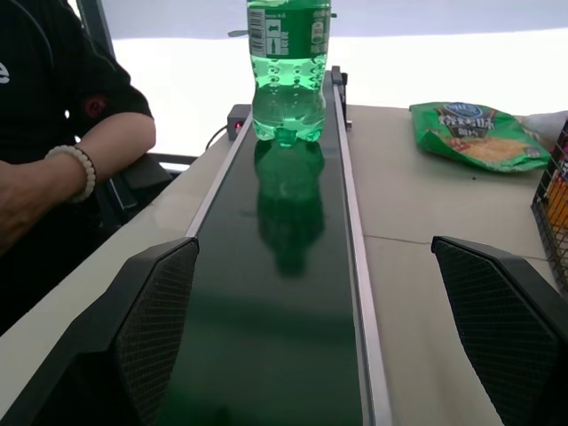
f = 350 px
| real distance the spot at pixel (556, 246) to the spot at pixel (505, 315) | 25.7 centimetres |
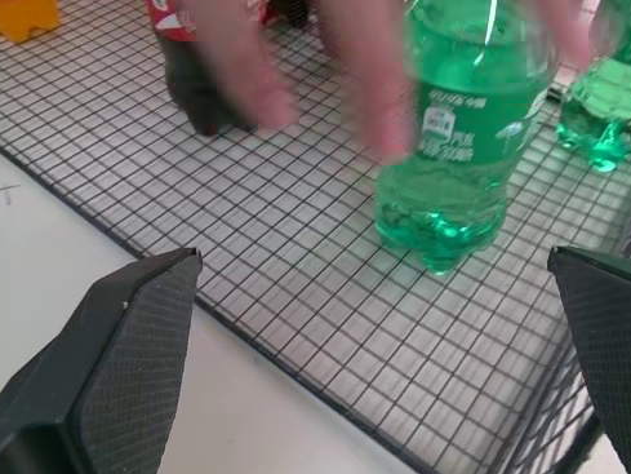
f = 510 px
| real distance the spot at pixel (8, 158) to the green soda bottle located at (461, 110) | 26.8 centimetres |
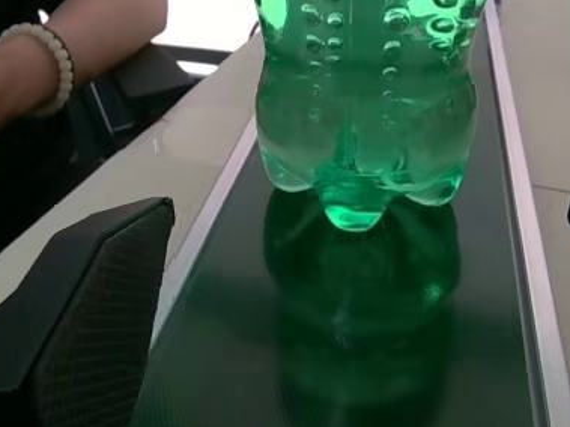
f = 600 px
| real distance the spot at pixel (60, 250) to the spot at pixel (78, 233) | 0.4 centimetres |
